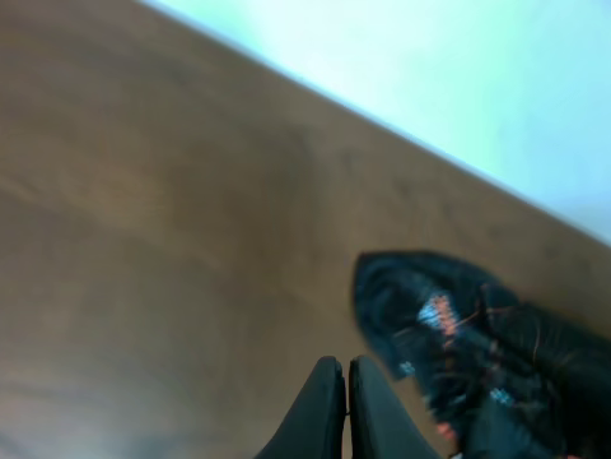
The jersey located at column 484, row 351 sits 599 millimetres from the camera.
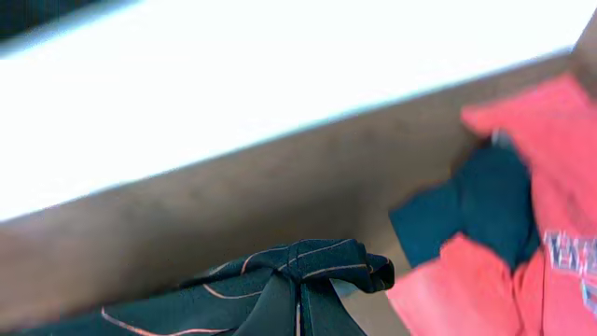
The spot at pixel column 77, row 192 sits 822 millimetres from the camera.
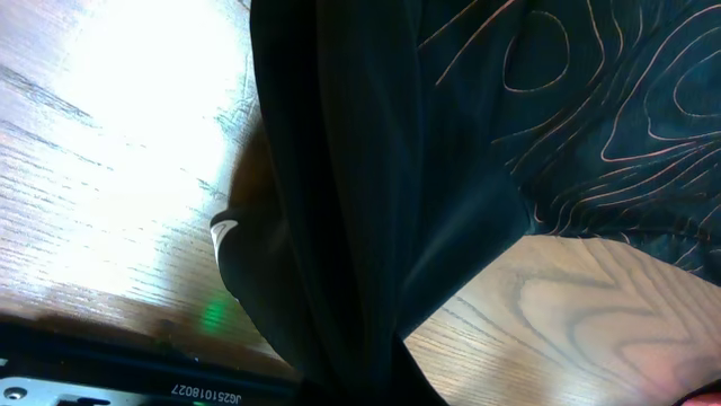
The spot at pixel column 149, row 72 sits 135 millimetres from the camera.
